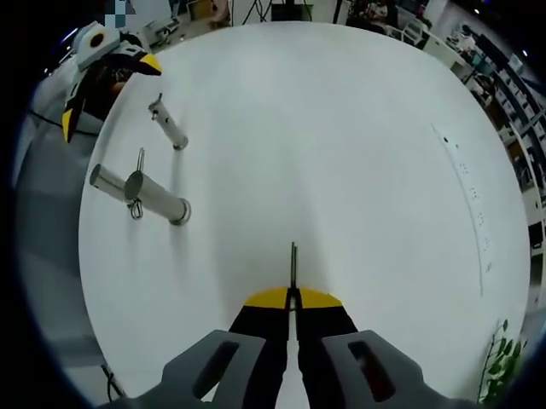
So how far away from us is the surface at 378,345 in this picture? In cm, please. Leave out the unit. 4.7
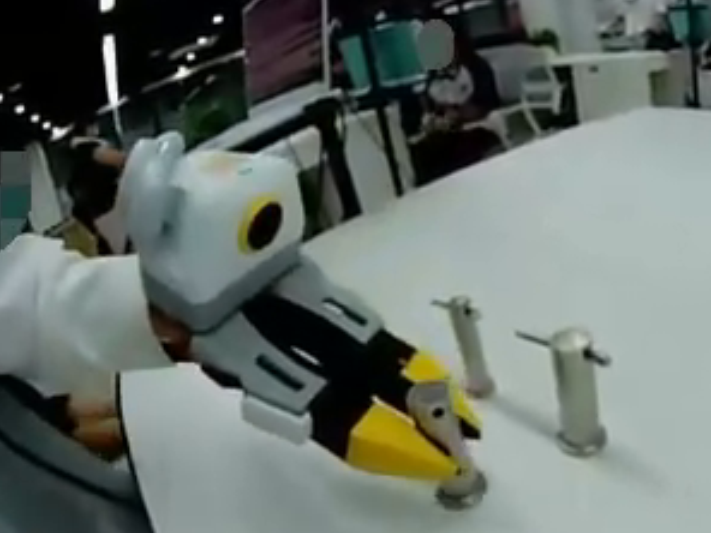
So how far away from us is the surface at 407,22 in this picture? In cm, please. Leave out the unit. 195.5
